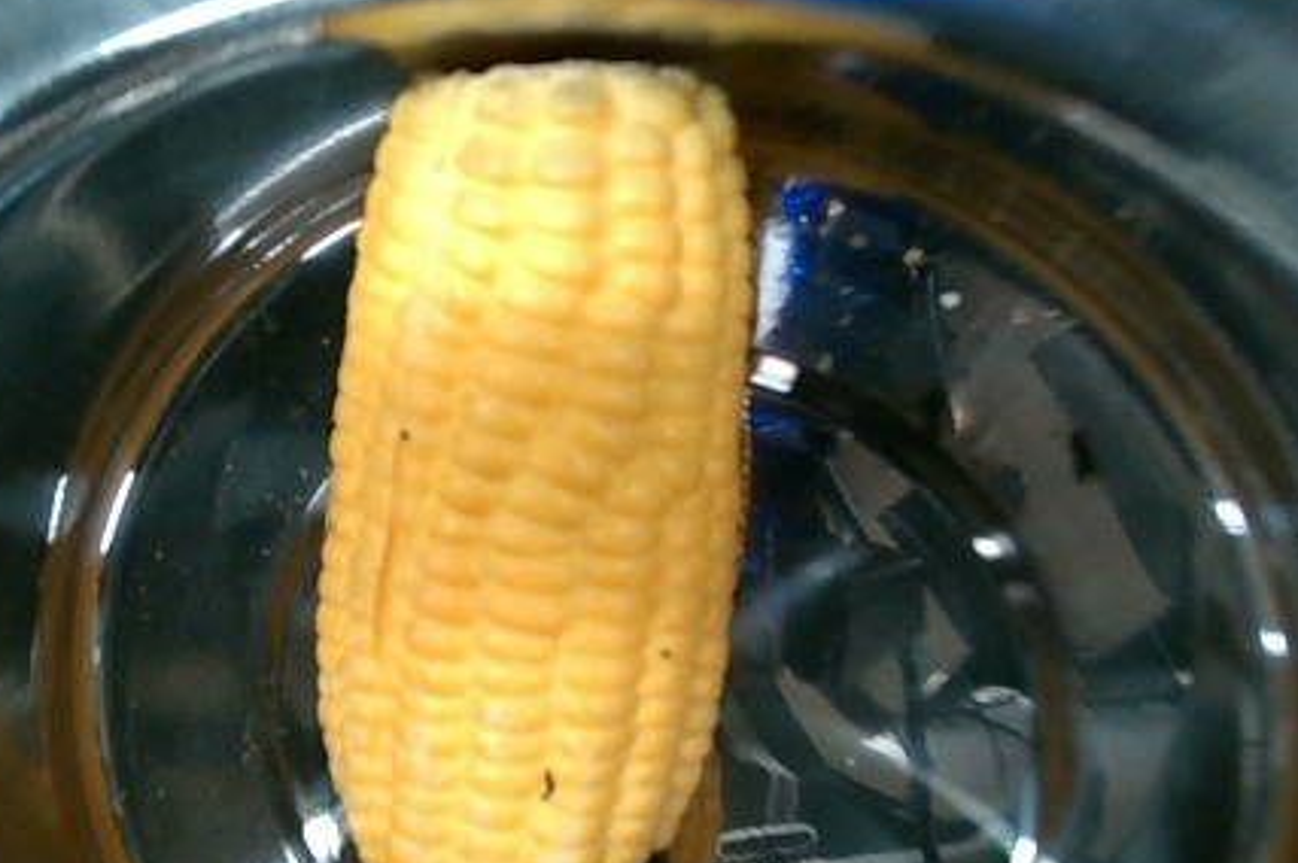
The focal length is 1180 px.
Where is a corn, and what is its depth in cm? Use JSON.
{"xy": [536, 442], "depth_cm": 11.5}
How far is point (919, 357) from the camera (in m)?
0.169
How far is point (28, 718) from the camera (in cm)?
17.9
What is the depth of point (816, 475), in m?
0.180
